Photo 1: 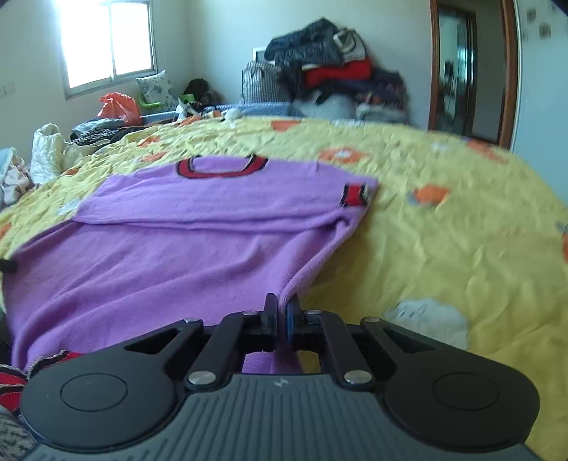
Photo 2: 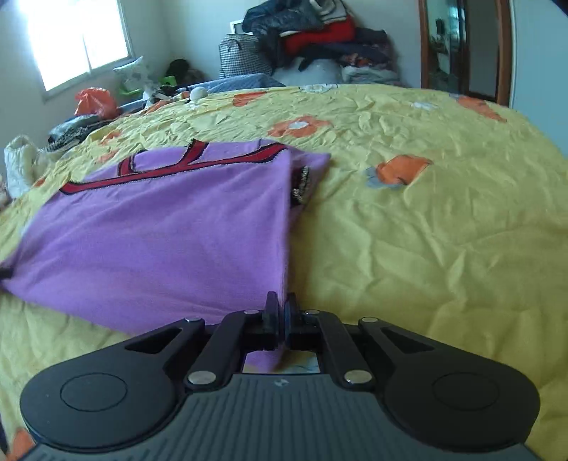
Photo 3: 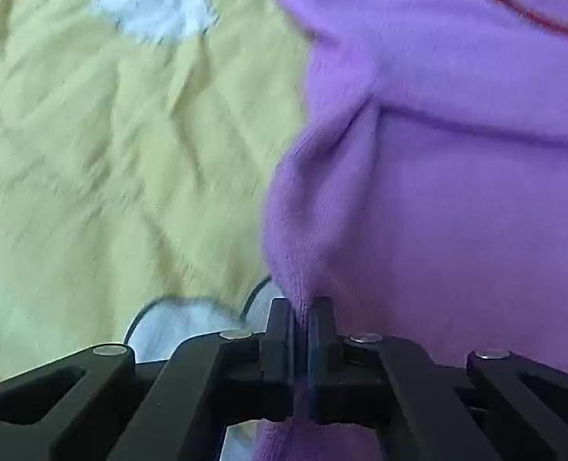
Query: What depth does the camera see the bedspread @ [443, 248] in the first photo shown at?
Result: Looks like 9.4 inches.
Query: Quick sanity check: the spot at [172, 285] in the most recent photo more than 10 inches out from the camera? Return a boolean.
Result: false
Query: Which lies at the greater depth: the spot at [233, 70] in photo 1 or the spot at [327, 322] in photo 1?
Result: The spot at [233, 70] in photo 1, I'd say.
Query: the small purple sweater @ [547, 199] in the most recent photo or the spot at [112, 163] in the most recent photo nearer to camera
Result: The spot at [112, 163] in the most recent photo, by the look of it.
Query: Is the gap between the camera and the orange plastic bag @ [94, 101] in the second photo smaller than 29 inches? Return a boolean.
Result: false
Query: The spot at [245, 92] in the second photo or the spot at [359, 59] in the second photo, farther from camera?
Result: I think the spot at [359, 59] in the second photo.
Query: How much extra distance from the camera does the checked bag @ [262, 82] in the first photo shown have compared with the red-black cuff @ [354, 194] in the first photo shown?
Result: Looks like 57.6 inches.
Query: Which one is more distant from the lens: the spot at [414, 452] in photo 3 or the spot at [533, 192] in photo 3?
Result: The spot at [533, 192] in photo 3 is further.
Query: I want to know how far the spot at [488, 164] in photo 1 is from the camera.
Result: About 17.5 inches.
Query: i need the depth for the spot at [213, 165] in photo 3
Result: Around 8.9 inches.
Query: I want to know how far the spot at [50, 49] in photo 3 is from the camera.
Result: That's 9.6 inches.
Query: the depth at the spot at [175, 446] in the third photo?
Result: The depth is 2.7 inches.
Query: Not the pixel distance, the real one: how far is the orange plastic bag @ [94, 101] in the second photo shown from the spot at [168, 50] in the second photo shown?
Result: Straight line: 67.3 inches.
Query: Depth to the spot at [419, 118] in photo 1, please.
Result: Its depth is about 79.0 inches.
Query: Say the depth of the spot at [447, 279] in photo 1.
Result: Roughly 8.1 inches.
